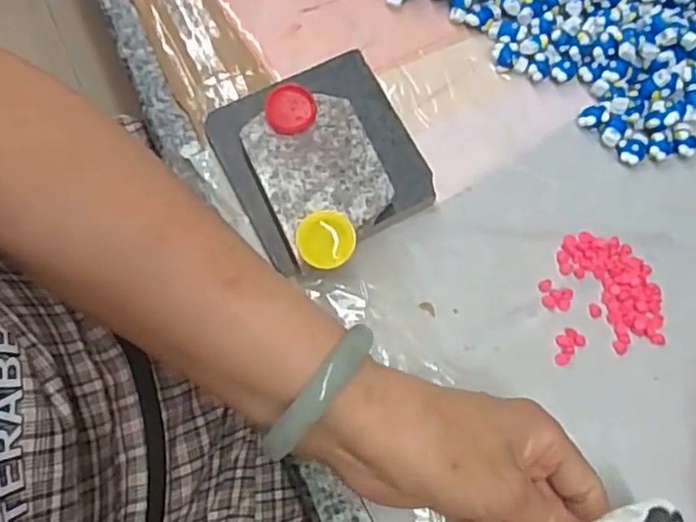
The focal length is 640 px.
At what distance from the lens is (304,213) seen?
1.046ft

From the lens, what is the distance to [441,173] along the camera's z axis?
1.196 feet

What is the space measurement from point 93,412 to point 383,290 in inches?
6.41

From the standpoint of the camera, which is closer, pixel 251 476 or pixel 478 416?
pixel 478 416

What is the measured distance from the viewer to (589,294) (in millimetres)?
352

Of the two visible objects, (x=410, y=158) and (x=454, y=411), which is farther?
(x=410, y=158)

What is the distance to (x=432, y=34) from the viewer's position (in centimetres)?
39.2

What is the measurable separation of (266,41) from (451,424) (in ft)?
0.839

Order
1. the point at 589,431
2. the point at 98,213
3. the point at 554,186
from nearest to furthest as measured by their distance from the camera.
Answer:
the point at 98,213 → the point at 589,431 → the point at 554,186

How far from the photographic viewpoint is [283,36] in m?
0.385

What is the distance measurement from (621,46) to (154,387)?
1.100 ft

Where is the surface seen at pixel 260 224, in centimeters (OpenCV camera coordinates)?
(-4.7, -2.0, 34.2)

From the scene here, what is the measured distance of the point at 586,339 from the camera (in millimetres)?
344

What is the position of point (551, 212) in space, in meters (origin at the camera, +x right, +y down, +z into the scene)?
(0.117, -0.028, 0.365)

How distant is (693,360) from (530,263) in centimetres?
10.3

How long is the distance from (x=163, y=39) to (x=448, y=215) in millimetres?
201

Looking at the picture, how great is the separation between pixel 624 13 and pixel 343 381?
0.294 m

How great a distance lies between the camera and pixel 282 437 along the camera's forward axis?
0.250 meters

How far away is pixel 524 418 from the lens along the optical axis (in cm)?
27.1

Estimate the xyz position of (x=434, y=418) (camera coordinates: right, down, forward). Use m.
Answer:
(0.034, 0.062, 0.250)

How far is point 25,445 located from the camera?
237 millimetres

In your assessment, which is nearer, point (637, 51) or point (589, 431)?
point (589, 431)

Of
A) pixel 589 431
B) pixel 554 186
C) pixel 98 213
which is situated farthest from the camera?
pixel 554 186
